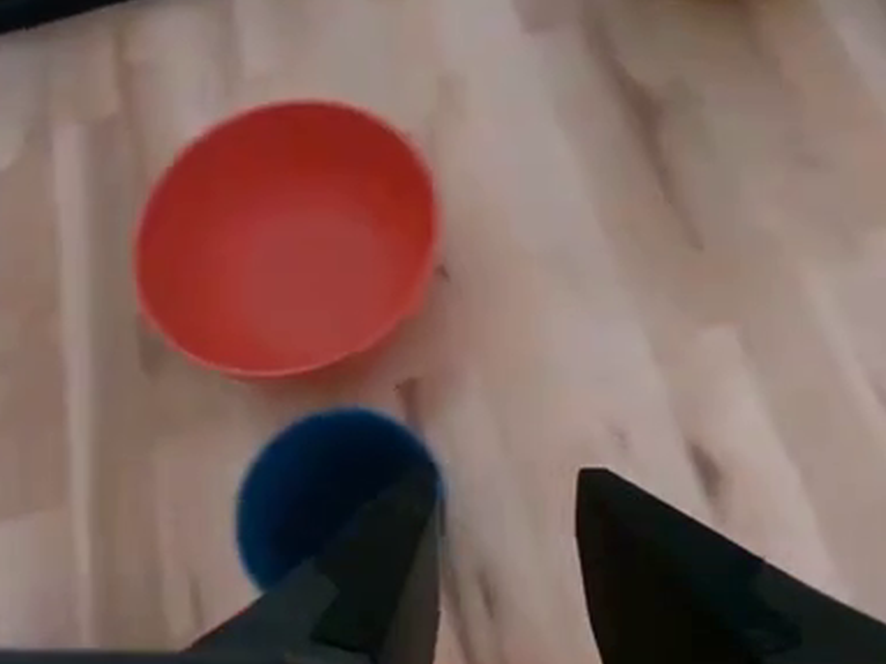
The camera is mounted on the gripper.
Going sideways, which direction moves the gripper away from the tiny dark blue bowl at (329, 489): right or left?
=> right
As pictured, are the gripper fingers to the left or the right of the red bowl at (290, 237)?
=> right
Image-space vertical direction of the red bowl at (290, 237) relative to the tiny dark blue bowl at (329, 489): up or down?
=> up
